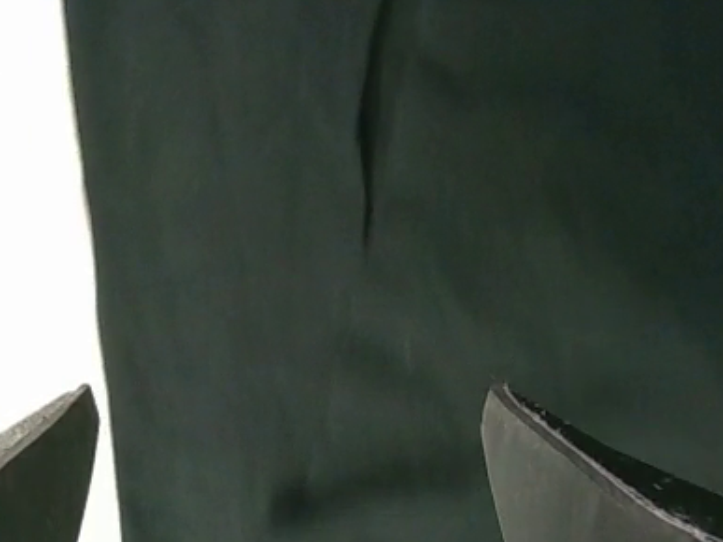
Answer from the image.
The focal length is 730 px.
For alignment with the black cloth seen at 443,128, the direction of travel is right.
Only counting the approach direction, the black cloth is forward of the fingertip plane by eight centimetres.
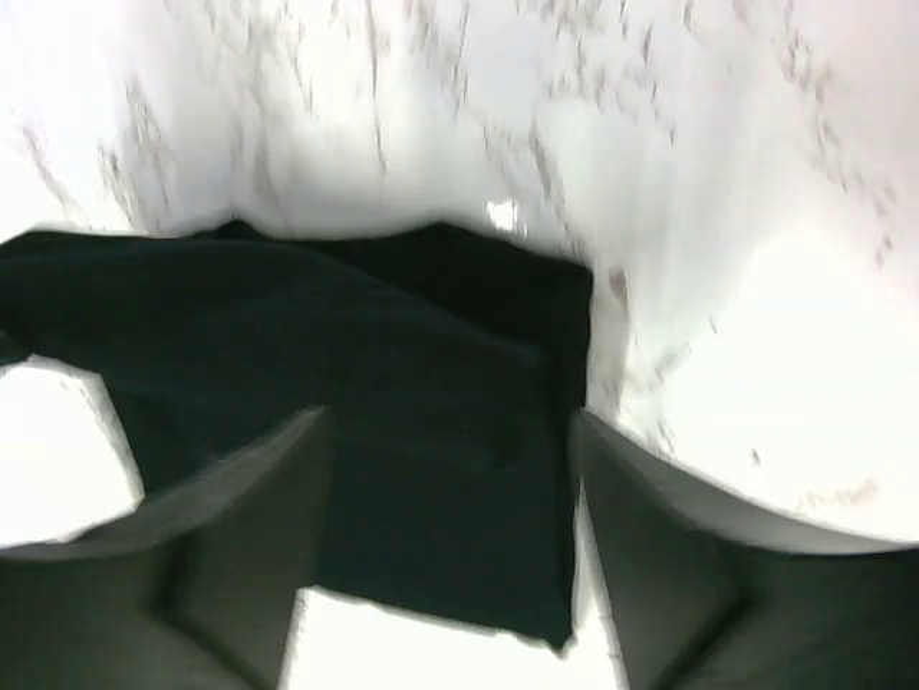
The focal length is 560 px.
Only counting the approach direction, the black cloth seen at 438,337 is forward of the fingertip plane by eight centimetres.
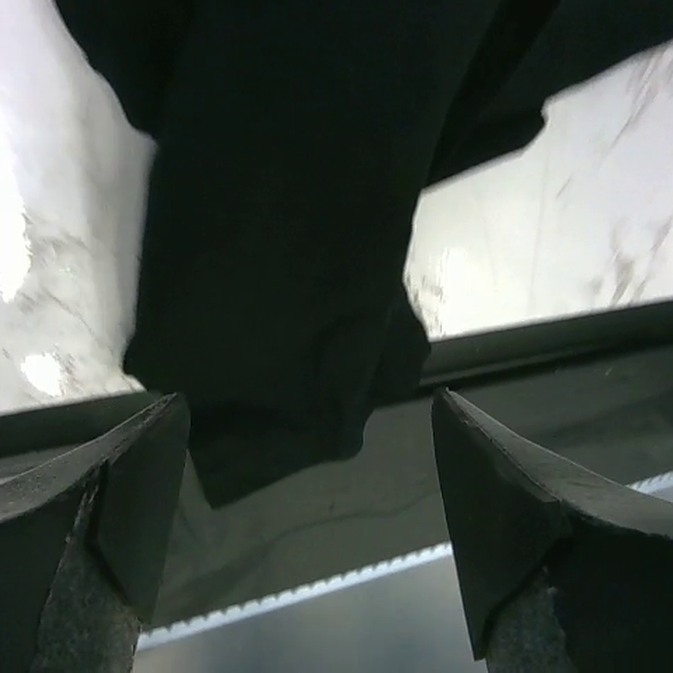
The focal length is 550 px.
Only counting the approach direction, the black cloth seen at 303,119 is forward of the fingertip plane by twelve centimetres.
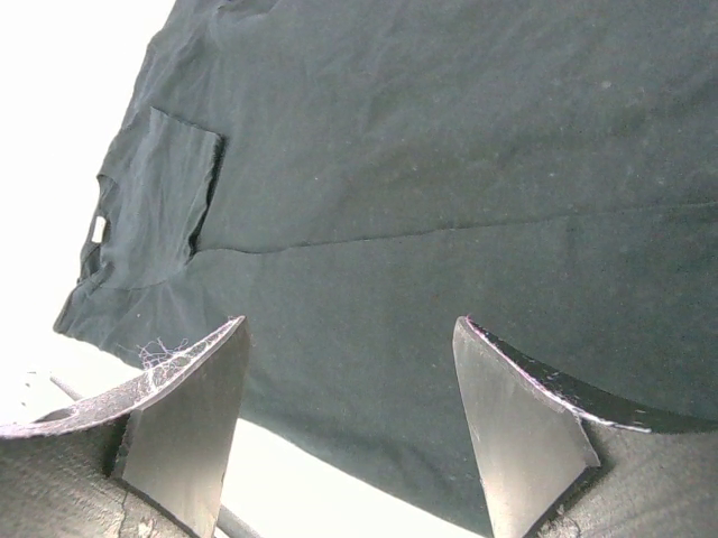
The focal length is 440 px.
Only counting the approach direction, the black cloth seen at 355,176 is forward of the fingertip plane by fifteen centimetres.
